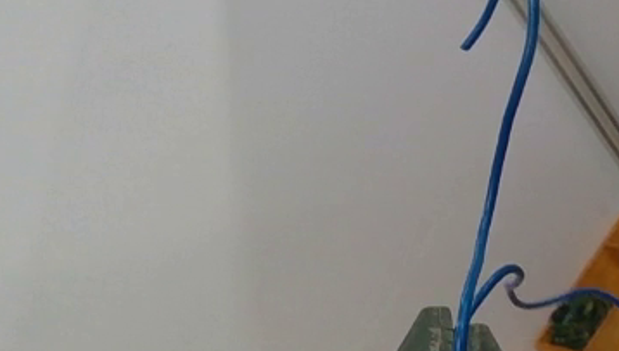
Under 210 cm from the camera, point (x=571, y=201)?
yes
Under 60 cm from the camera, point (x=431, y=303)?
no
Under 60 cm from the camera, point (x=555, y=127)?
no
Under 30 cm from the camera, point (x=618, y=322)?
no
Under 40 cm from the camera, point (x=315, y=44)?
no
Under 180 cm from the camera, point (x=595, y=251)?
yes
